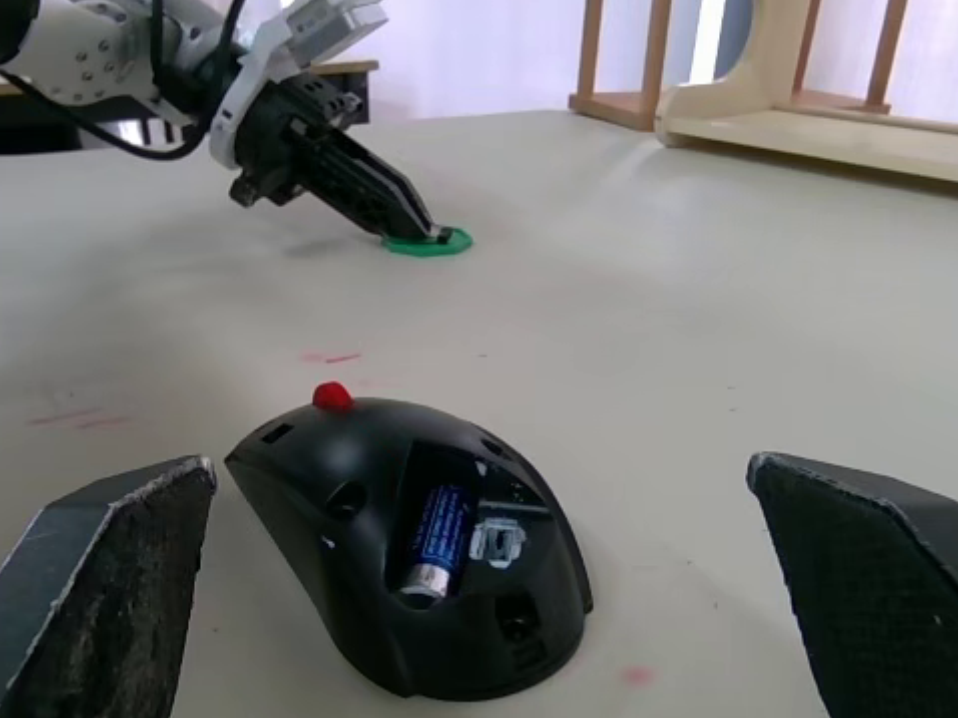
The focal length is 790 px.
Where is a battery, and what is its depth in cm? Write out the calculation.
Pixel: (443, 526)
Opposite edges: (413, 536), (463, 551)
Apparent size = sqrt((463 - 413)^2 + (551 - 536)^2) = 52 px
Actual size: about 1.1 cm
Distance = focal length * actual size / apparent size = 790 * 1.1 / 52 = 16.7 cm
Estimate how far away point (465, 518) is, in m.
0.179
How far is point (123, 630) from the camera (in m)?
0.072
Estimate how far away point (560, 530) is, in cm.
18.2
